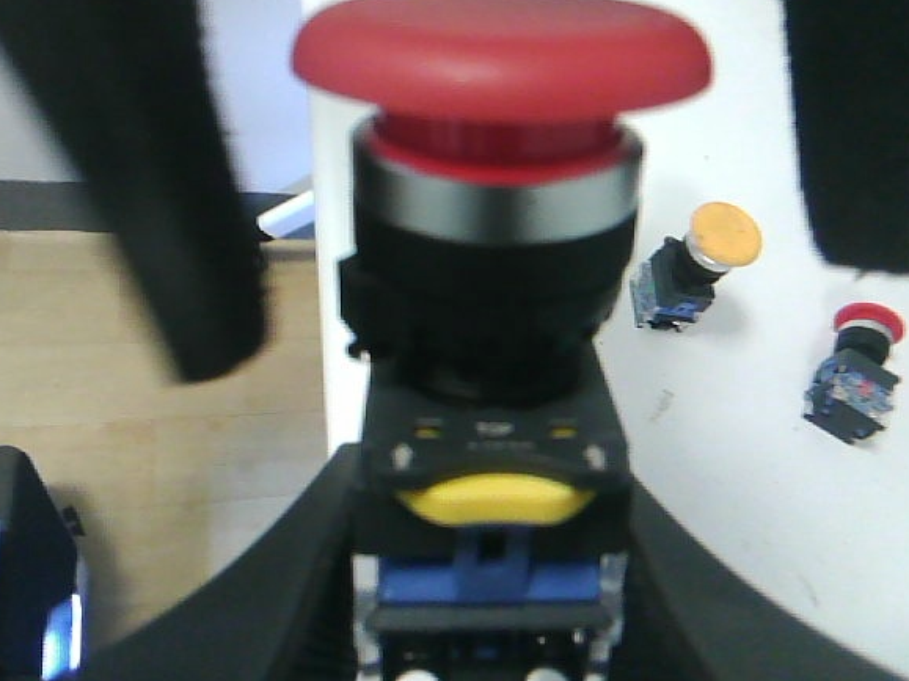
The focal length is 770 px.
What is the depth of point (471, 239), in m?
0.075
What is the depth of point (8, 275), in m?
1.168
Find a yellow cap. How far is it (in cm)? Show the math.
Pixel: (726, 233)
Endpoints: (691, 233), (760, 233)
Apparent size = 760 − 691 = 69 px
True size ≈ 3.5 cm
Depth = focal length × true size ÷ apparent size = 770 × 3.5 ÷ 69 = 39.1 cm
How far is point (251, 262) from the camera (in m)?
0.080
